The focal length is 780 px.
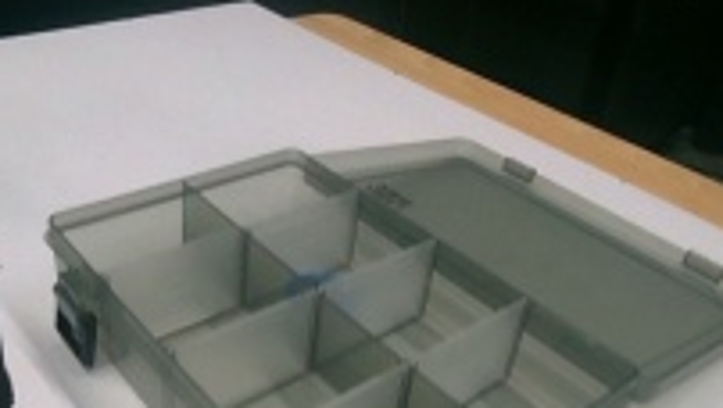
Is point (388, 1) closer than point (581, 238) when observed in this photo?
No

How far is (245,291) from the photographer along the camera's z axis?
331mm

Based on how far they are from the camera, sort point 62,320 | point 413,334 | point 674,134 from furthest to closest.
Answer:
point 674,134
point 413,334
point 62,320

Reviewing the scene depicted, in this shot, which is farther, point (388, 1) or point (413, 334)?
point (388, 1)

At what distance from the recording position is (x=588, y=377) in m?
0.289

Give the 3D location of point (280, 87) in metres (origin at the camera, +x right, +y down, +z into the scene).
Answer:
(-0.059, -0.084, 0.562)

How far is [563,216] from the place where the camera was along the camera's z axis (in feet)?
1.423

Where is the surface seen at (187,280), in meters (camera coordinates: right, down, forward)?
(-0.070, 0.031, 0.310)

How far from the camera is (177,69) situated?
0.570m

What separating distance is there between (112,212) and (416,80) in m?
0.377

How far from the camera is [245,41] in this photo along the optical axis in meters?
0.636

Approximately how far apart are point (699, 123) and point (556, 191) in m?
1.724

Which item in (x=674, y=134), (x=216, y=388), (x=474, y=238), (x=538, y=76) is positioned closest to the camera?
(x=216, y=388)

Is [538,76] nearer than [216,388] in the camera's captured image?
No

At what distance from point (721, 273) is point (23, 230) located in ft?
1.128

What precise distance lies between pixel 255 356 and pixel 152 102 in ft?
0.933

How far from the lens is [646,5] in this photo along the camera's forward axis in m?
1.490

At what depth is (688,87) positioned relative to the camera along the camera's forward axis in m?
1.885

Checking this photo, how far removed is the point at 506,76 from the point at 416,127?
3.942 ft

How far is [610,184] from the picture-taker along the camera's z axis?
485 mm

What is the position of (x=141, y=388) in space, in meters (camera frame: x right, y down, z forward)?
(-0.080, 0.067, 0.278)

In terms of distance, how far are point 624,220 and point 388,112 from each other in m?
0.187

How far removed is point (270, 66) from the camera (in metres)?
0.596
